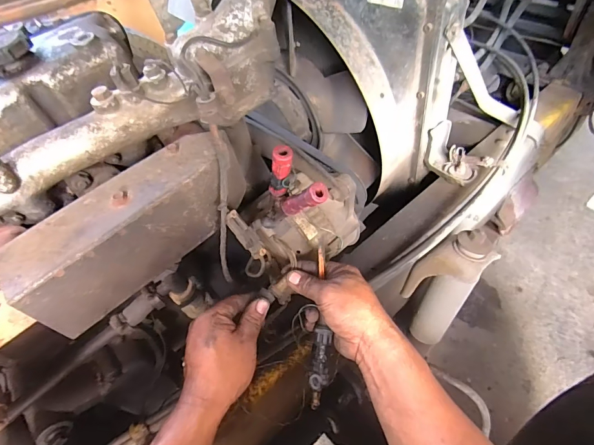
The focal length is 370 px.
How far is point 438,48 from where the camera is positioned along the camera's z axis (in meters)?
0.589

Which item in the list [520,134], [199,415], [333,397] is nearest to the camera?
[199,415]

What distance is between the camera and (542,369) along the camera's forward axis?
137.5 centimetres

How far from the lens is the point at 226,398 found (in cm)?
37.0

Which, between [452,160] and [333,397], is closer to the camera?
[452,160]

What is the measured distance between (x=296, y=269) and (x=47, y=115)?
0.358 m

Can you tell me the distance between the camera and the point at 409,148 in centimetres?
74.4

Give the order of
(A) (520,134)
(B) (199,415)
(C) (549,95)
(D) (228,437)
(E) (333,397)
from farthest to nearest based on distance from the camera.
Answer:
(C) (549,95), (E) (333,397), (A) (520,134), (D) (228,437), (B) (199,415)

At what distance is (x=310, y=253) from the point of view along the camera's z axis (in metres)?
0.502

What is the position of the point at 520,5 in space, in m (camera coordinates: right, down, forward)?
(0.585, -0.568, 0.955)

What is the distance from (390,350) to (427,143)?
50.0cm

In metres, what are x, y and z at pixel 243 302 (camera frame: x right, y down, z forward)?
(-0.065, 0.097, 0.443)

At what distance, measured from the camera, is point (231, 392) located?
0.373m

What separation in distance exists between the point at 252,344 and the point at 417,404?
178mm

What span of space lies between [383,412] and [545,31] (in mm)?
1147

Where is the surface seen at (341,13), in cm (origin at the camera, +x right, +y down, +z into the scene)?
(7.4, -35.0, 61.1)

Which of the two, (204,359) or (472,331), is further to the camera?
(472,331)

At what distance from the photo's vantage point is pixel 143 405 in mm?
607

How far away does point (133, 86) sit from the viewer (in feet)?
1.331

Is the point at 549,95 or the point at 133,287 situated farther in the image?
the point at 549,95

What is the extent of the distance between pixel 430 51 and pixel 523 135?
0.308m

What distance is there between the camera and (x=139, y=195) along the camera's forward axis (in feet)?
1.344

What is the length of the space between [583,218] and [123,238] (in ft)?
6.156
